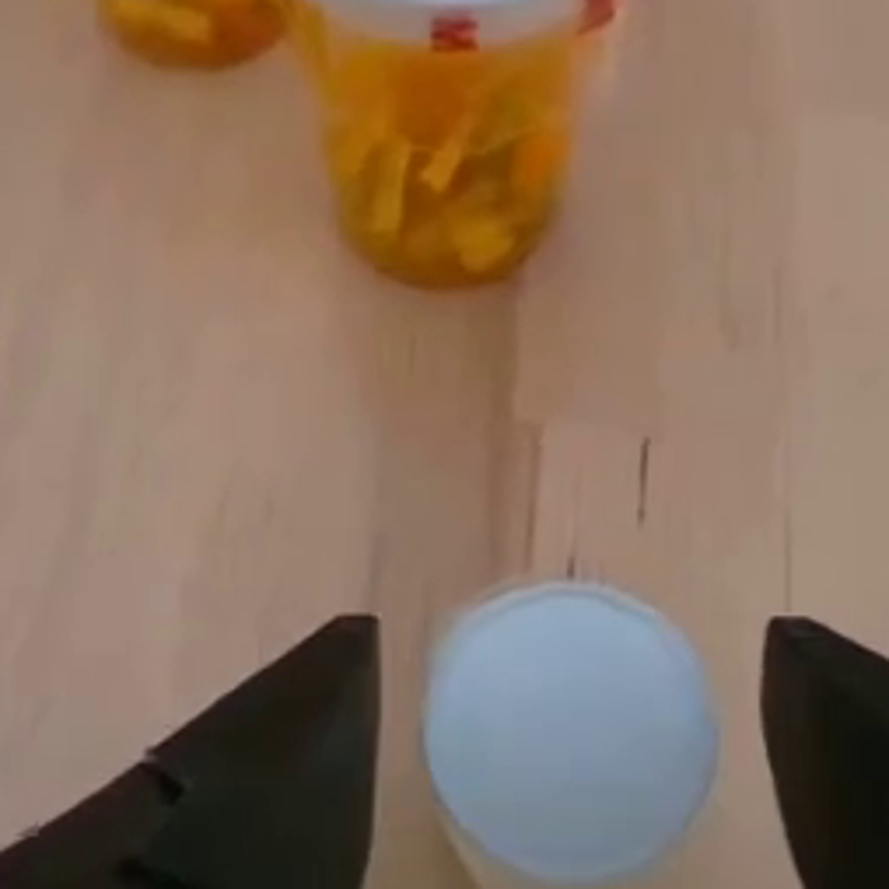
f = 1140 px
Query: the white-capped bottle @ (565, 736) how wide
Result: It's about 2.6 cm across.
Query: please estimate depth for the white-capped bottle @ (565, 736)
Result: The depth is 9.9 cm.
